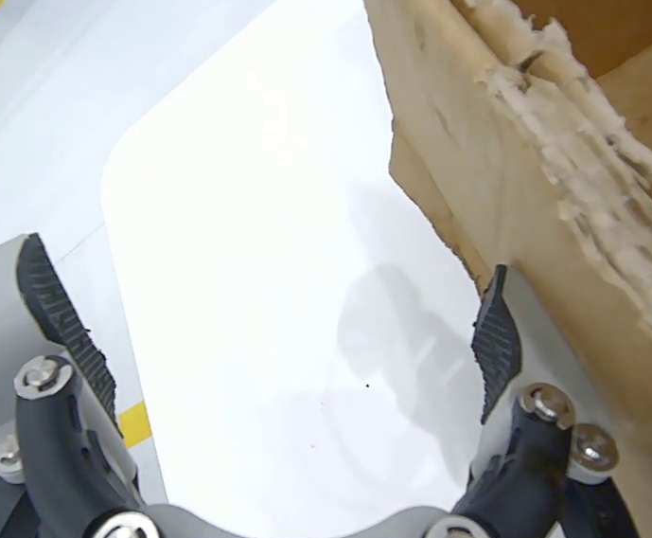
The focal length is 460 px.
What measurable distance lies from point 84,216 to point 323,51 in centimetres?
141.7

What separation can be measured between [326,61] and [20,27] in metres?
2.415

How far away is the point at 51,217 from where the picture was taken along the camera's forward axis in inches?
60.61

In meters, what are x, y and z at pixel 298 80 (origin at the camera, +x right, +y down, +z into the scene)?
(-0.018, -0.128, 0.304)

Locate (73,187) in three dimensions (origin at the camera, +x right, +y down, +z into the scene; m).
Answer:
(-0.891, -0.288, 1.520)

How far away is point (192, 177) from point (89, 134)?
4.859 feet

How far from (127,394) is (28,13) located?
1.916 meters

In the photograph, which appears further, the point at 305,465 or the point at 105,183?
the point at 105,183

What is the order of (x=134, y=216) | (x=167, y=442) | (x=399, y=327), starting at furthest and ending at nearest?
1. (x=134, y=216)
2. (x=167, y=442)
3. (x=399, y=327)

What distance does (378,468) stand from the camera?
23.5cm

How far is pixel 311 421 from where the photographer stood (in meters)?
0.254

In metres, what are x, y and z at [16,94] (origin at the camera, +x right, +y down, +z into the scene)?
(-1.357, -0.766, 1.832)

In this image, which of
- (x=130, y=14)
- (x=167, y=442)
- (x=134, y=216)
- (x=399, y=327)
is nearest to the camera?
(x=399, y=327)

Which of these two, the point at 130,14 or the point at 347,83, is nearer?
the point at 347,83

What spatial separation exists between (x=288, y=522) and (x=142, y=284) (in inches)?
7.37

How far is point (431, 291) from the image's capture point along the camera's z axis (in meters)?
0.242

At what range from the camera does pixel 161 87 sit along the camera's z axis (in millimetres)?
1414

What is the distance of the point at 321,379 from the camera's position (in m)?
0.258

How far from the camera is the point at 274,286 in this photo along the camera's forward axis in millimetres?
282

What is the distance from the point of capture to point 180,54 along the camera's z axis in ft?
4.608

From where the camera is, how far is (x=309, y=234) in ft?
0.917

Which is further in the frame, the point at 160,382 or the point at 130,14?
the point at 130,14

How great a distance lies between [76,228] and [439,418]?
154.6 cm
